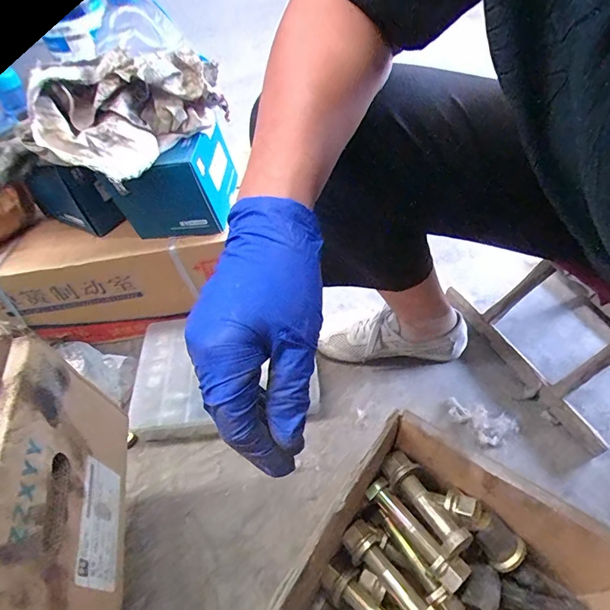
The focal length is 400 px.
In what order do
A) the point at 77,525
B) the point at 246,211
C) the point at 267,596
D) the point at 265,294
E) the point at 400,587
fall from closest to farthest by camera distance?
the point at 265,294
the point at 246,211
the point at 77,525
the point at 400,587
the point at 267,596

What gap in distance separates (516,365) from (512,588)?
1.067 ft

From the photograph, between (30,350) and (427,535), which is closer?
(30,350)

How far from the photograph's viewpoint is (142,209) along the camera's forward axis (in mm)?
568

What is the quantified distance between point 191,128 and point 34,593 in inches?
19.56

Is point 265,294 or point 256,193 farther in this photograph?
point 256,193

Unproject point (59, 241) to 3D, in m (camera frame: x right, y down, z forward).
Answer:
(-0.395, -0.102, 0.642)

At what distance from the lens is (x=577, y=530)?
1.233ft

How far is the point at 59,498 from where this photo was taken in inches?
12.02

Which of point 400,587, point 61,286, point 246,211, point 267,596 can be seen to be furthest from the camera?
point 61,286

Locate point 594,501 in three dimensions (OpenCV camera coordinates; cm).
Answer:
(39.0, 26.5, 53.7)

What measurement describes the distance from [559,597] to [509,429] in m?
0.21

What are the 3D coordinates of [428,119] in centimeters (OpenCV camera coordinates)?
(11.6, -17.3, 37.3)

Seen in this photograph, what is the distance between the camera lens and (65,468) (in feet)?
1.06

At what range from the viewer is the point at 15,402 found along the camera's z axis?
292mm

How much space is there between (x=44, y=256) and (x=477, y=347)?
0.73m

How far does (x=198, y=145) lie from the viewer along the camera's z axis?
54.5 centimetres

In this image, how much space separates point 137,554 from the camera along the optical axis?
54.0 centimetres

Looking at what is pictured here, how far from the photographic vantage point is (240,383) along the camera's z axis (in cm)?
20.2

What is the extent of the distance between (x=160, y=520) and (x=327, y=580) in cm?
25.2

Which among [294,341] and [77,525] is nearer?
[294,341]

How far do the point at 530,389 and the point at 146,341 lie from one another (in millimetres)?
635

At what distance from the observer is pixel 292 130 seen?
250 mm
